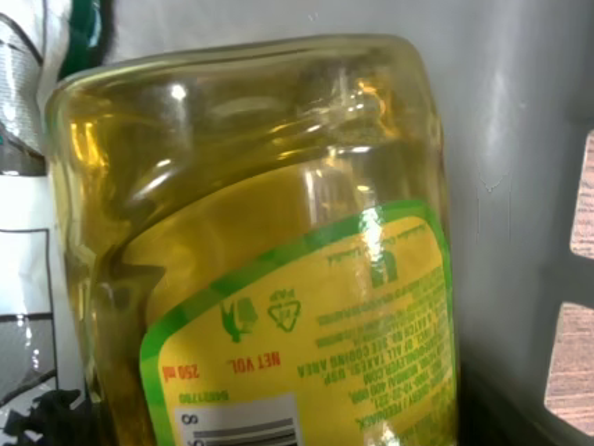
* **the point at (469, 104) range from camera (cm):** 10
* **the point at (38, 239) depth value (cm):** 8
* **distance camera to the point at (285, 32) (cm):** 9
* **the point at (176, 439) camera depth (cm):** 7
